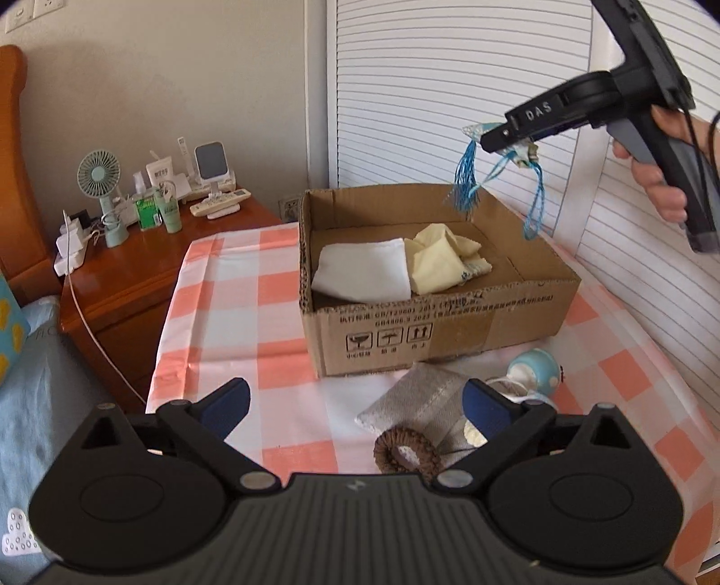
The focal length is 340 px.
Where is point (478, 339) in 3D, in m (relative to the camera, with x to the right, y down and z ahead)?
(0.108, 0.032, 0.283)

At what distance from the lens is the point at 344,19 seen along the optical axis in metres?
0.685

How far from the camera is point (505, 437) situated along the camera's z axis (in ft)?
0.240

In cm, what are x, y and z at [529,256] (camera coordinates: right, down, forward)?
(19.9, -5.3, 34.7)

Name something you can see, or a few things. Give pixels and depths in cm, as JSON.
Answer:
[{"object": "folded white cloth", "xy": [365, 270], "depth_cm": 36.0}]

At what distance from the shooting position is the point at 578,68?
343mm

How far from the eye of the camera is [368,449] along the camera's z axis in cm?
23.7

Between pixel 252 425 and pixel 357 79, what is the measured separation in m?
0.877

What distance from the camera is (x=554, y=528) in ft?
0.132

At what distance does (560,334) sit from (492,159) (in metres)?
0.407

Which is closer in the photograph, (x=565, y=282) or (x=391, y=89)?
(x=565, y=282)

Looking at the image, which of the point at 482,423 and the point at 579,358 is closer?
the point at 482,423

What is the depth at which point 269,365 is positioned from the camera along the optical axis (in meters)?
0.295

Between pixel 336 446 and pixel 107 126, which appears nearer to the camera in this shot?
pixel 336 446

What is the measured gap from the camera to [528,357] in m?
0.248

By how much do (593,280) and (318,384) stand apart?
0.402 metres

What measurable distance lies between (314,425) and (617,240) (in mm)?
502

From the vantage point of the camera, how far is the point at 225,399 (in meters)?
0.111
